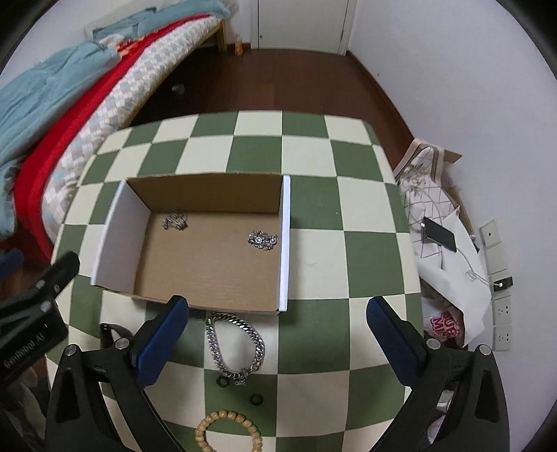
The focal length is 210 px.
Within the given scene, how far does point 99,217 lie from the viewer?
0.24m

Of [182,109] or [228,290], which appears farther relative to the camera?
[182,109]

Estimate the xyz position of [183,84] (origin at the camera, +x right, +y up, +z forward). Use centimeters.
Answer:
(-66.5, 108.5, 113.7)

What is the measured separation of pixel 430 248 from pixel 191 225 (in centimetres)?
60.3

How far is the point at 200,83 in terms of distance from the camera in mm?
1127

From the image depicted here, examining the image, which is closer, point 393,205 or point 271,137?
point 393,205

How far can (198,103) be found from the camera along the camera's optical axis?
1016 millimetres

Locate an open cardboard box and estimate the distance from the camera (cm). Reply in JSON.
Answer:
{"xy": [284, 243], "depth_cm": 15.9}

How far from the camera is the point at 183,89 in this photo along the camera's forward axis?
107.3cm

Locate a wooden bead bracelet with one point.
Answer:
[228,429]

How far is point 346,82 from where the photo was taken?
1194mm

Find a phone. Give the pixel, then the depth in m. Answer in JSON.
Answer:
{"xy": [439, 236], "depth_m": 0.501}

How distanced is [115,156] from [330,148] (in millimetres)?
376

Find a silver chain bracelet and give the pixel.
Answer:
(237, 344)

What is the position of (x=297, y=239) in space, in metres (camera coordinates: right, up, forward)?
(0.022, -0.004, 0.237)

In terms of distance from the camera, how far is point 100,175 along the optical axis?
10.72 inches

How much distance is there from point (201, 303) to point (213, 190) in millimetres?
117

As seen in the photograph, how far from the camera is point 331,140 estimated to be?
30.3 centimetres

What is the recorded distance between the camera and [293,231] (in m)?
0.24

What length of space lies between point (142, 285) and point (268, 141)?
0.26 m

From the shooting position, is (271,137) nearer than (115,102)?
Yes
